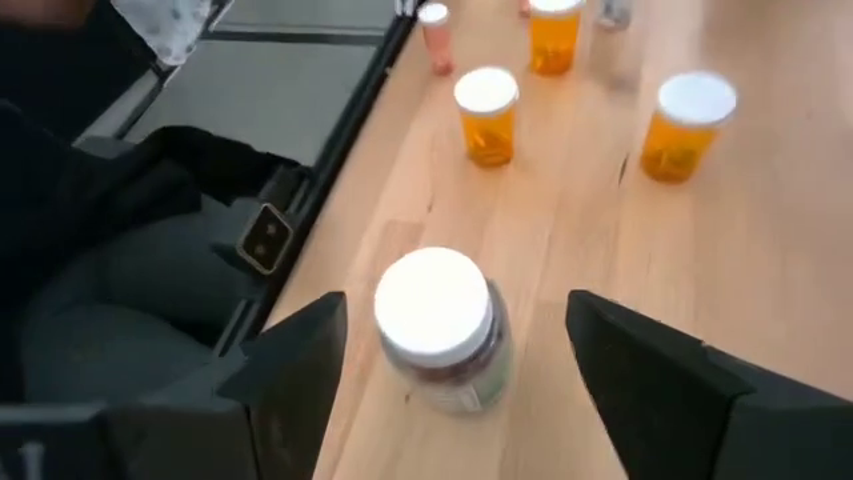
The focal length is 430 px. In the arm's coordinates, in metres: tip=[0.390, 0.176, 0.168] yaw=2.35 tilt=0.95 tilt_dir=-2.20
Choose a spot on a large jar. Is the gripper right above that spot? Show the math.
Large jar: pixel (440, 327)
Where the gripper would land: (513, 432)
Error right in the picture: about -0.019 m
Error up in the picture: about 0.022 m
Picture right, in the arm's axes = (cos(yaw), sin(yaw)) = (cos(2.35), sin(2.35)) = (-0.703, 0.711)
Picture up, in the arm's axes = (-sin(yaw), cos(yaw)) = (-0.711, -0.703)
Move = error right * picture right + error up * picture up = -0.019 * (-0.703, 0.711) + 0.022 * (-0.711, -0.703) = (-0.002, -0.029) m
Goal = tip + move = (0.390, 0.176) + (-0.002, -0.029) = (0.388, 0.147) m
Distance to move = sqrt((-0.002)^2 + (-0.029)^2) = 0.029 m
Lined up (within 0.02 m)? 0.029 >= 0.02, so no
